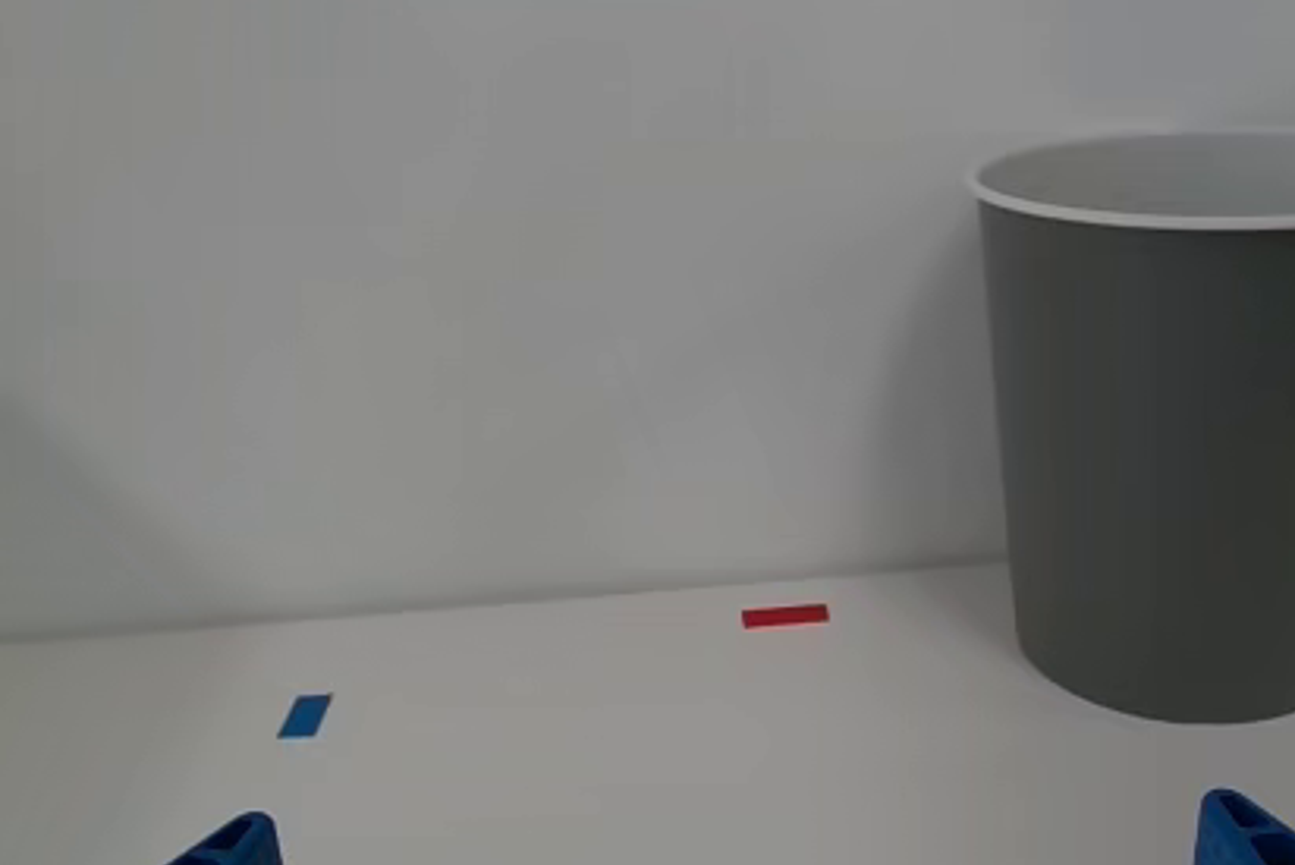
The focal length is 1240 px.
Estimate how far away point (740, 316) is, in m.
0.62
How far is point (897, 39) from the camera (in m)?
0.58
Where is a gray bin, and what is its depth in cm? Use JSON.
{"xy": [1208, 423], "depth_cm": 45.9}
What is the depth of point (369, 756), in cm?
54.6
